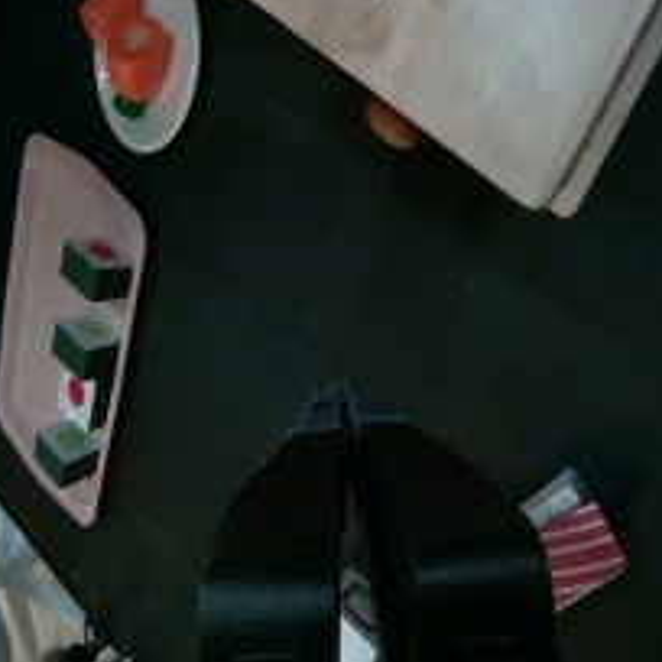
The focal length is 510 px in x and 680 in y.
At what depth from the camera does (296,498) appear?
8.7 cm

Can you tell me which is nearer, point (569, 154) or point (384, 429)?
point (384, 429)

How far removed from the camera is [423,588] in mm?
71

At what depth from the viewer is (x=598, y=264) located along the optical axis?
0.246 m

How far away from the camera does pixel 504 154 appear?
0.152 m

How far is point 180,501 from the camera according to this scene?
1.303ft

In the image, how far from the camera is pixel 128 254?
40.2 cm

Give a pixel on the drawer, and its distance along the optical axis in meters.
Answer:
[488,34], 0.150 meters

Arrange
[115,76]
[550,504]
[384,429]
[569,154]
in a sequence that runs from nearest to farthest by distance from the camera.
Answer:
1. [384,429]
2. [569,154]
3. [550,504]
4. [115,76]

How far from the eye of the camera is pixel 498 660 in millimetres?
70

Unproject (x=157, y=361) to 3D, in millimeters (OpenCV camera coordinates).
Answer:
(-137, 18, 400)

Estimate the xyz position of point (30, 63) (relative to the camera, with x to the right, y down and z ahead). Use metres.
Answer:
(-0.270, -0.180, 0.453)

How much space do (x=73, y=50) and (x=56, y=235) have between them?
0.389ft

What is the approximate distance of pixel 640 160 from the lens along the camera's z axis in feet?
0.773

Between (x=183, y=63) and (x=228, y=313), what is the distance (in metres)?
0.132

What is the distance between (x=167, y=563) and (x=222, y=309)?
0.170 metres

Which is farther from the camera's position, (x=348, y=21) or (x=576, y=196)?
(x=576, y=196)

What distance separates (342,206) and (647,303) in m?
0.165
